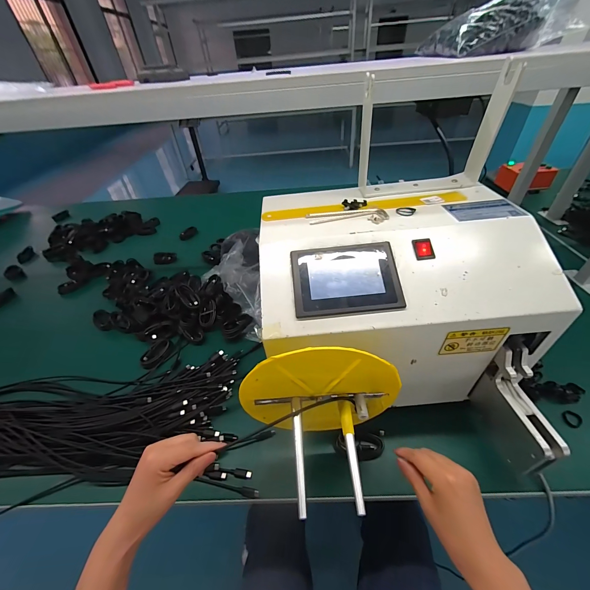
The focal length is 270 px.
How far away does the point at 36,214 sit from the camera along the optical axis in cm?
116.8

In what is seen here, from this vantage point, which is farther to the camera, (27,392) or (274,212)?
(27,392)

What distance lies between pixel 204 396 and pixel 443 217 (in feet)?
1.654

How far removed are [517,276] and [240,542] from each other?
0.688 m

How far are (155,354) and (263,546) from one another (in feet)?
1.485

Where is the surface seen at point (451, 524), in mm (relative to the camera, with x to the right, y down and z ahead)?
(157, 231, 270)

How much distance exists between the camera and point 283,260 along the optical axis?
376mm

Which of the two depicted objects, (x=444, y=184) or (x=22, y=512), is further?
(x=22, y=512)

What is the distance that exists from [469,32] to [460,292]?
1.566ft

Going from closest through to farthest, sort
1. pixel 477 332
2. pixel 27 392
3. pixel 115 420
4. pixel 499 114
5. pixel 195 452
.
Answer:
1. pixel 195 452
2. pixel 477 332
3. pixel 499 114
4. pixel 115 420
5. pixel 27 392

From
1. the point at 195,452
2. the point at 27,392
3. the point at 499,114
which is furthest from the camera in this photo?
the point at 27,392

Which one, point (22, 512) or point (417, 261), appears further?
point (22, 512)

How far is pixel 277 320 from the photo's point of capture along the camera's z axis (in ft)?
1.120

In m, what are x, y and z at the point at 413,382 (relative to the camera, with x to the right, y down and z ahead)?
(0.187, 0.138, 0.423)

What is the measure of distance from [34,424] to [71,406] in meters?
0.056

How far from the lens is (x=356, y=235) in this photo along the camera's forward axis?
1.264ft

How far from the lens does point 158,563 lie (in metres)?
0.486

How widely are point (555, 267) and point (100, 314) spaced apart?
0.898 m

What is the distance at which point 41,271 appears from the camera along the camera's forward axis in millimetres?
859

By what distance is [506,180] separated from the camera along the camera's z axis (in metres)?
1.017

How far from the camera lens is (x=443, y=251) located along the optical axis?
1.205 ft

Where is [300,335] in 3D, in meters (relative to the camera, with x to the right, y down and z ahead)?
(0.007, 0.051, 0.334)

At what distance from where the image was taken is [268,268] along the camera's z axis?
37.3cm
